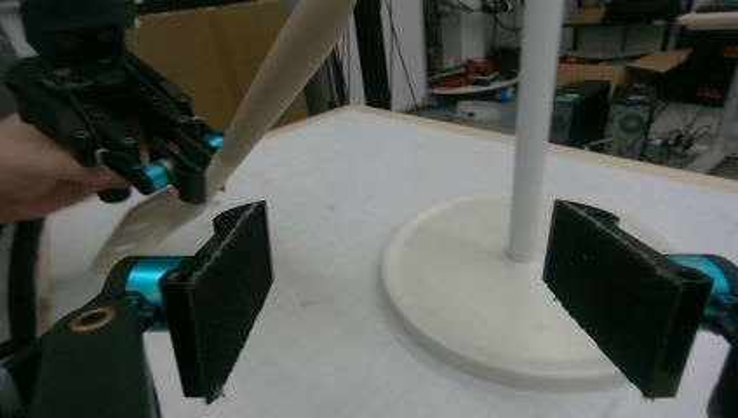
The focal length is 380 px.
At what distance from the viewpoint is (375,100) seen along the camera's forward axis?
1.570 meters

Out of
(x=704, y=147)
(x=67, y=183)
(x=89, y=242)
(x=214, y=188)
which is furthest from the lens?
(x=704, y=147)

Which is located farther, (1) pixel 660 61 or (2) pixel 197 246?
(1) pixel 660 61

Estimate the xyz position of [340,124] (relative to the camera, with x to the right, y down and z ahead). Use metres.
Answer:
(-0.051, -0.149, 0.676)

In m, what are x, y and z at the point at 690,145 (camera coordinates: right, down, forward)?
(1.482, -0.290, 1.732)

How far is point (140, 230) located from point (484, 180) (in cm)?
32.8

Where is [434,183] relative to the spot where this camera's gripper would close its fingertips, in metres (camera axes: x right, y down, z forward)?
(0.064, -0.034, 0.311)

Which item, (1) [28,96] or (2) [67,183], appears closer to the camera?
(1) [28,96]

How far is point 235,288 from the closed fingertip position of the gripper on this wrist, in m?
0.050

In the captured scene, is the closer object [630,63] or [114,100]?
[114,100]

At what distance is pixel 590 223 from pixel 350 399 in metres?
0.174

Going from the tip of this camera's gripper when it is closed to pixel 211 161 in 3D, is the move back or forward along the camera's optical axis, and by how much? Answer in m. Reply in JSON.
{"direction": "forward", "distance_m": 0.102}

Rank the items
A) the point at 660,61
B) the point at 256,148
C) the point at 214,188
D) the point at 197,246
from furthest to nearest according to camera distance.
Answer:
the point at 660,61
the point at 256,148
the point at 197,246
the point at 214,188

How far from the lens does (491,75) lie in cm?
290.5

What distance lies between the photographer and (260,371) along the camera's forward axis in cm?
23.6

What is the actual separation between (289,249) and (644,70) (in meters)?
2.482

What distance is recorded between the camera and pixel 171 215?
26.2cm

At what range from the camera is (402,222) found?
363 mm

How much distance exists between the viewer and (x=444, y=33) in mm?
3062

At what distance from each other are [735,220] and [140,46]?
1.996 meters

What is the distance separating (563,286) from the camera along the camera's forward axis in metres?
0.096

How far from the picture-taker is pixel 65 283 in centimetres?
35.5

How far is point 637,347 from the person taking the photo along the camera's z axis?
0.229ft

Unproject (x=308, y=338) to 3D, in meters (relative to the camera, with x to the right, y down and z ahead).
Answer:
(-0.040, 0.088, 0.254)

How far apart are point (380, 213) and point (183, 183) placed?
0.210 meters

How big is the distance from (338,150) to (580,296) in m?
0.492

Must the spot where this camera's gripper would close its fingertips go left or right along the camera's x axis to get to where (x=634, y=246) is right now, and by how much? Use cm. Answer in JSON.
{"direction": "right", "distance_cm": 4.2}
